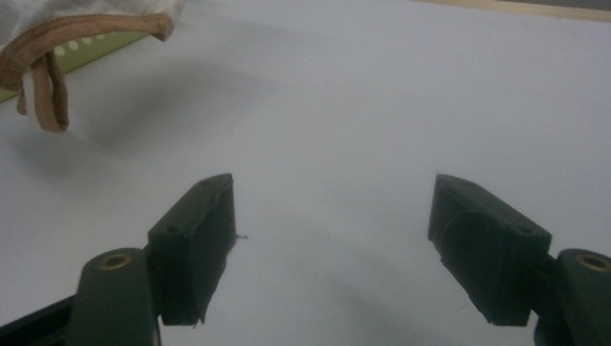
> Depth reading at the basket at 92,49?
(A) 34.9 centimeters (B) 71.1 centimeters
A
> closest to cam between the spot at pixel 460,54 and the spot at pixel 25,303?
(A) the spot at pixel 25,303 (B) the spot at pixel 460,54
A
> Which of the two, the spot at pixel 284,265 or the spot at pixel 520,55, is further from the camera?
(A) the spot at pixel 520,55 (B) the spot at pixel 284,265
A
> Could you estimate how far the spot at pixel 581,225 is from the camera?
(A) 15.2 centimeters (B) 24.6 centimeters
A
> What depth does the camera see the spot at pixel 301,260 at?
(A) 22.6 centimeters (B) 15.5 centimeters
B
